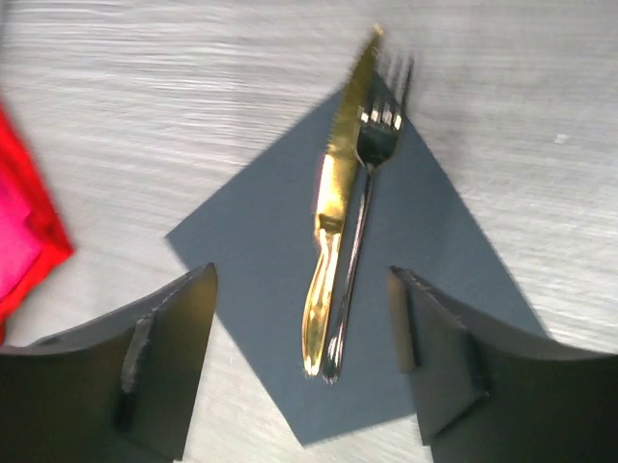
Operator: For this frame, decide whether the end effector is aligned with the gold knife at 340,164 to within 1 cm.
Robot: nope
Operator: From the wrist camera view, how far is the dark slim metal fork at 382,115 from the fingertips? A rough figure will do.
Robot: about 11 cm
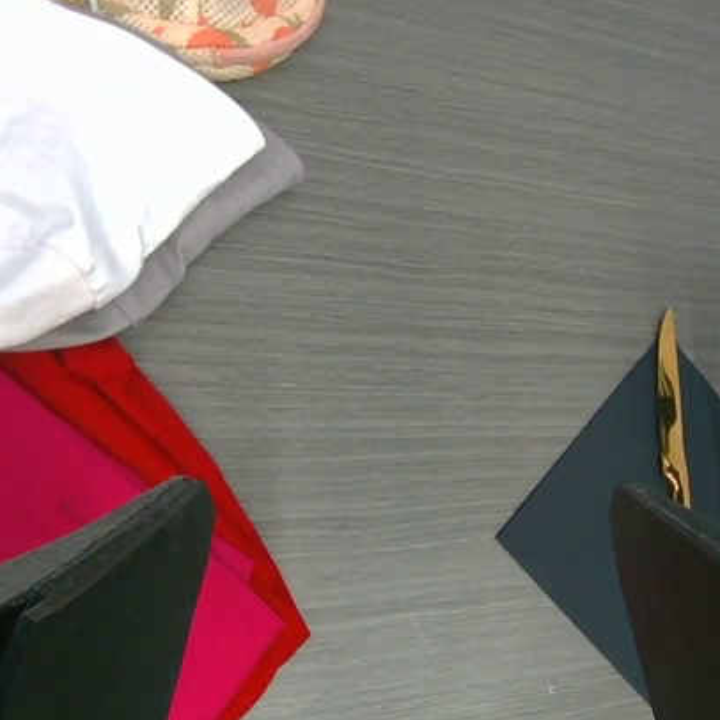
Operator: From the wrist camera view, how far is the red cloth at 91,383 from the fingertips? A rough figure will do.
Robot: about 23 cm
